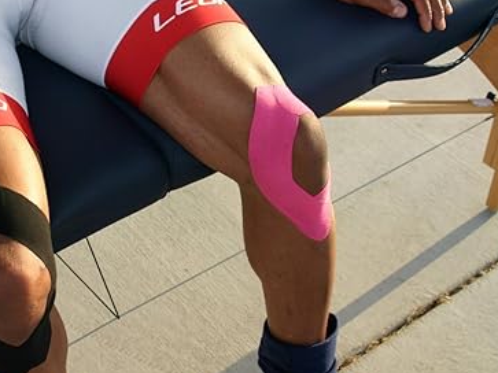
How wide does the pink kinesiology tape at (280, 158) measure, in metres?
0.09
